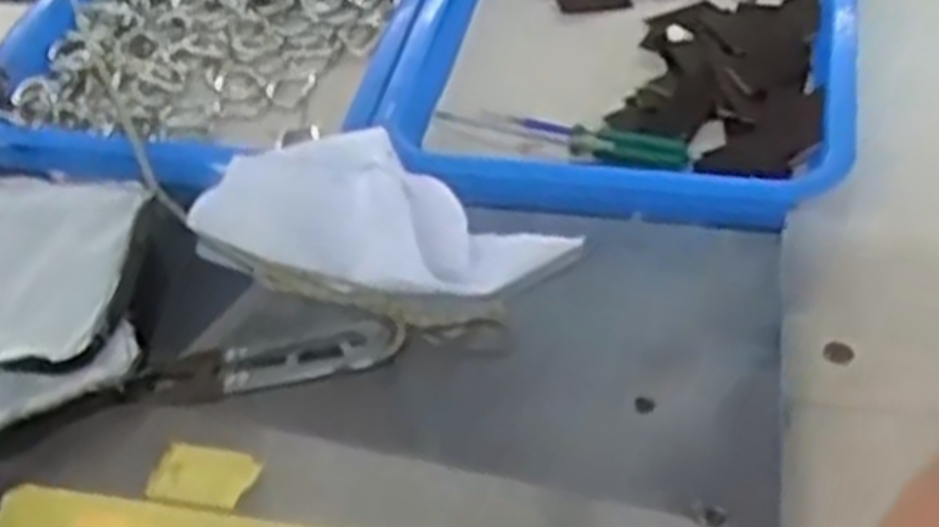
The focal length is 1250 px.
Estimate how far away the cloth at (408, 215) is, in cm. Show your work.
Edges: (232, 158), (576, 254)
Physical size ≈ 15.6 cm
Size in pixels = √((576 − 232)² + (254 − 158)²) = 357 px
Depth = focal length × physical size ÷ size in pixels = 1250 × 15.6 ÷ 357 = 54.6 cm
